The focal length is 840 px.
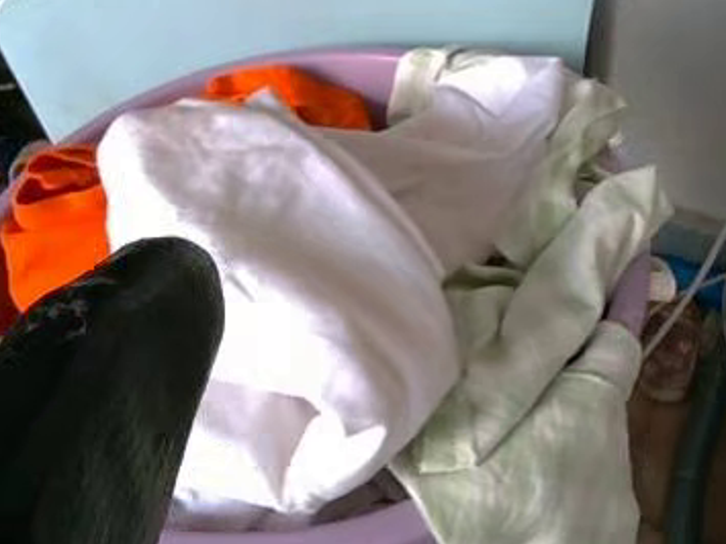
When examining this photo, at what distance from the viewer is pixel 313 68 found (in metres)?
0.485

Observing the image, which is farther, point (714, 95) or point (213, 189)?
point (714, 95)

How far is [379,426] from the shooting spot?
26.5 centimetres

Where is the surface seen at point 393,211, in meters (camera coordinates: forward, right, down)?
(0.303, 0.012, -0.022)

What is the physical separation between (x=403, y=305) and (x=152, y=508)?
206 mm

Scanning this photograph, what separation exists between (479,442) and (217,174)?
0.134 meters

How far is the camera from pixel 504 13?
0.489 metres

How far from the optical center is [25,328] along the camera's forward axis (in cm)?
7.7

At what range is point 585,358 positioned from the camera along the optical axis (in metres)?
0.320

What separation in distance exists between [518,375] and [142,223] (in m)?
0.147

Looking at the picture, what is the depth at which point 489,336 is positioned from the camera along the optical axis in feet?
1.063

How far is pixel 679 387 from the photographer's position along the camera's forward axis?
954mm

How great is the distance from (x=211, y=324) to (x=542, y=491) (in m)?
0.212

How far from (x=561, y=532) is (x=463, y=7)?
0.316 metres

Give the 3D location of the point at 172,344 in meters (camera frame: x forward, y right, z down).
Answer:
(0.089, -0.020, 0.007)

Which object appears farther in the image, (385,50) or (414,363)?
(385,50)

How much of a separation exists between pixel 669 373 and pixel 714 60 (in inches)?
14.34

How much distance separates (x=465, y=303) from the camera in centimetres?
33.4

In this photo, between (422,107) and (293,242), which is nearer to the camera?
(293,242)

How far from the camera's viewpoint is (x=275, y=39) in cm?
49.6

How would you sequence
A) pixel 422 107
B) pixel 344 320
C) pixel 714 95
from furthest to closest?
pixel 714 95, pixel 422 107, pixel 344 320

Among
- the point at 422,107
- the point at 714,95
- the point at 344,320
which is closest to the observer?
the point at 344,320

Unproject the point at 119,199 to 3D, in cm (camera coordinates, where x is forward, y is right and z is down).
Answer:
(31.3, -8.9, -2.7)
